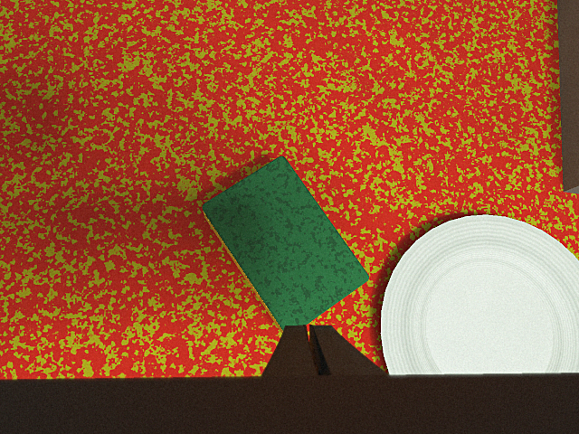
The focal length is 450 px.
Seen from the camera, of the sponge located at x=284, y=244 and pixel x=444, y=159 the further one is pixel x=444, y=159.
The camera's distance to pixel x=490, y=125 is greater than its distance to pixel x=125, y=246 by 0.050m.
The range offset of pixel x=1, y=216 beyond pixel x=45, y=419 is 0.243m.
Along the camera's viewing axis, the plate located at x=493, y=304 is 0.316m out.
